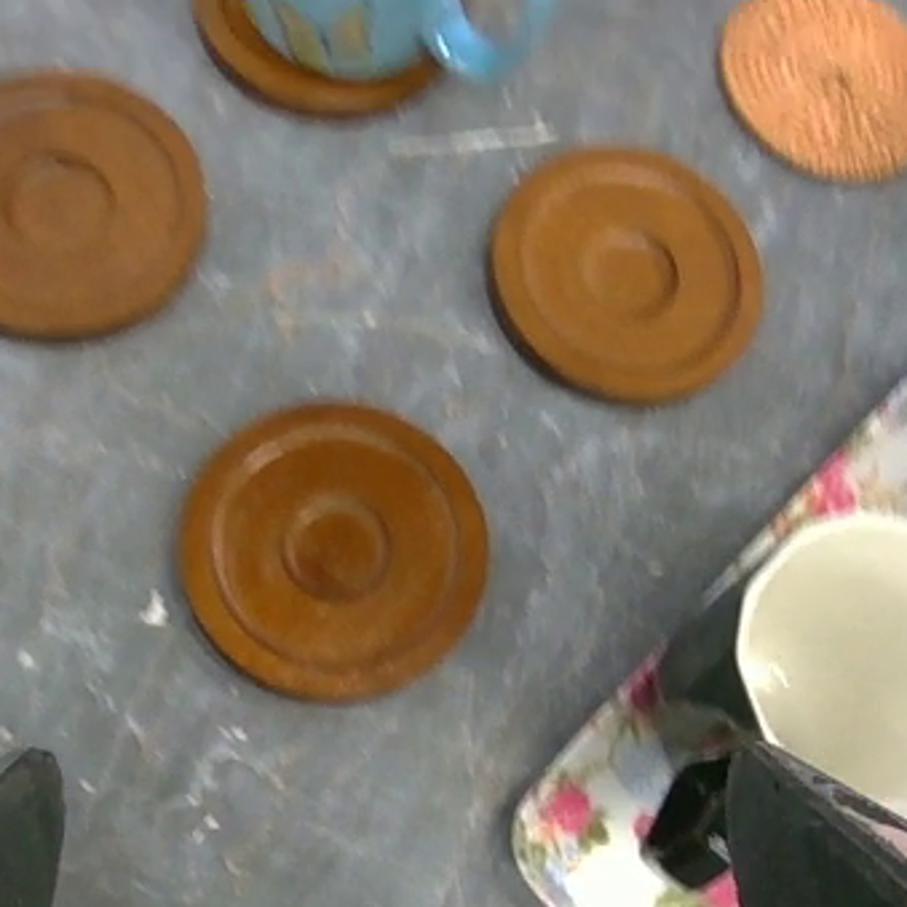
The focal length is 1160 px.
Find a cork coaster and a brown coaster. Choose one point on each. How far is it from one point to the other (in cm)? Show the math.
Cork coaster: at (830, 73), depth: about 49.3 cm
Brown coaster: at (333, 523), depth: about 41.4 cm
Offset across the image: about 28.9 cm
Depth offset = 49.3 - 41.4 = 7.9 cm
Straight-line distance = sqrt(offset across the image^2 + depth offset^2) = sqrt(28.9^2 + 7.9^2) = 30.0 cm
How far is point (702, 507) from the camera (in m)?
0.44
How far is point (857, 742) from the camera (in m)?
0.32
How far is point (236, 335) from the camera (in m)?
0.43
